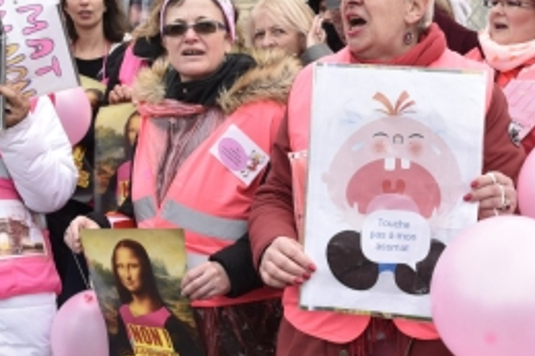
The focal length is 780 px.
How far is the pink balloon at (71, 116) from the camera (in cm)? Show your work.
Endpoints: (59, 90), (79, 142)
Actual size: about 29.7 cm
Apparent size = sqrt((79 - 59)^2 + (142 - 90)^2) = 56 px
Depth = focal length * actual size / apparent size = 780 * 29.7 / 56 = 413.7 cm
